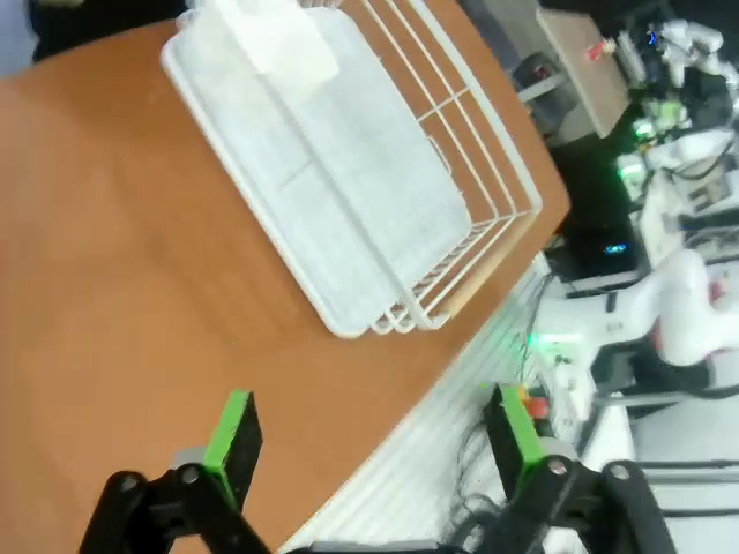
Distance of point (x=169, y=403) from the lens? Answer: Around 35.0 cm.
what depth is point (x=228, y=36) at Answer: Around 32.7 cm.
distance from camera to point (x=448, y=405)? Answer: Around 68.0 cm.
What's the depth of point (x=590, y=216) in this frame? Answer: Around 184.4 cm.
